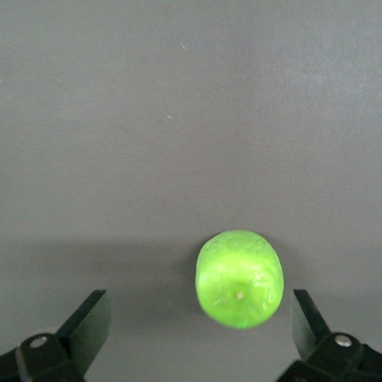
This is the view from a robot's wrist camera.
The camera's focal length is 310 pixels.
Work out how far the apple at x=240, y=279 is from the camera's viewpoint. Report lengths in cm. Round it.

Around 22 cm.

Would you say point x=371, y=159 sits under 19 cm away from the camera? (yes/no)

No

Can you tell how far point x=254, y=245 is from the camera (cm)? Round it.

Close to 23 cm.

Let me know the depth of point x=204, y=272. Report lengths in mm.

Close to 238 mm.

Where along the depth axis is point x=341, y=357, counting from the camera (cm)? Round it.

Depth: 9 cm.

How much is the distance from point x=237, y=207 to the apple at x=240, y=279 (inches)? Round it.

roughly 3 in

